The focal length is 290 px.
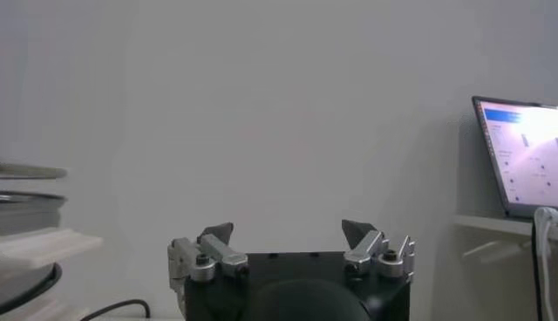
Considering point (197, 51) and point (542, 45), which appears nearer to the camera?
point (197, 51)

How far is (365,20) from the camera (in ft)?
2.06

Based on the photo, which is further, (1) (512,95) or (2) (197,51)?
(1) (512,95)

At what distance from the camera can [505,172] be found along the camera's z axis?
0.56 metres

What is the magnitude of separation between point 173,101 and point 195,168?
0.13 m

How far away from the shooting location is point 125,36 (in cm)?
53.8

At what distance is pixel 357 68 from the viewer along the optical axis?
24.38 inches

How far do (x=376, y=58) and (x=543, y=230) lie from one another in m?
0.43

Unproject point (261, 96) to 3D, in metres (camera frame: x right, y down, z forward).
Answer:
(-0.040, -0.138, 0.574)

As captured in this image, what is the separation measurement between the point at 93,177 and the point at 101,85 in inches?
6.64

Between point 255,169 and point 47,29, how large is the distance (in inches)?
18.12

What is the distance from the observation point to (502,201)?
1.777ft

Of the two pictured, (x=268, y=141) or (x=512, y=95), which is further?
(x=512, y=95)

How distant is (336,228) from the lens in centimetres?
58.7

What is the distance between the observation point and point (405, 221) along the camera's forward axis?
612mm

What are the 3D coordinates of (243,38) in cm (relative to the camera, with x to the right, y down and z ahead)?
(-7.5, -25.5, 57.7)

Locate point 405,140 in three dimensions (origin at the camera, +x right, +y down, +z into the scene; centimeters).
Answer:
(27.3, -5.4, 62.6)

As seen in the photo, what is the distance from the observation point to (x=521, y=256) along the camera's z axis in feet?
2.02

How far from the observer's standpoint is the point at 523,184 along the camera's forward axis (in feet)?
1.82

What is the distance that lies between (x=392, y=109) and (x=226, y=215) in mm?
419

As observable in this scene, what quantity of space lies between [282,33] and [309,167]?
0.28 metres
